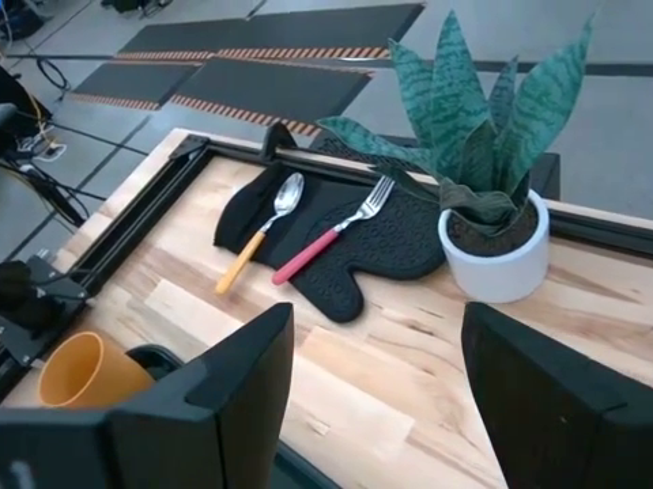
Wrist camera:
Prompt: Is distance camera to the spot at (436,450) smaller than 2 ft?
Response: Yes

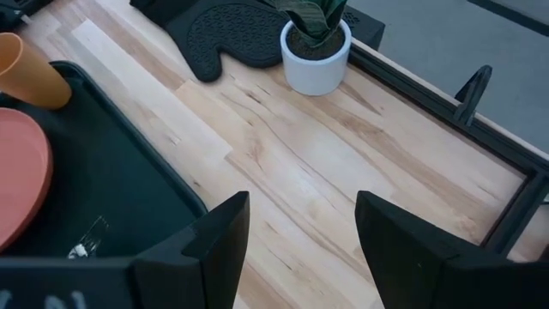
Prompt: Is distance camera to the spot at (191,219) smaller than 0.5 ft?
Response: No

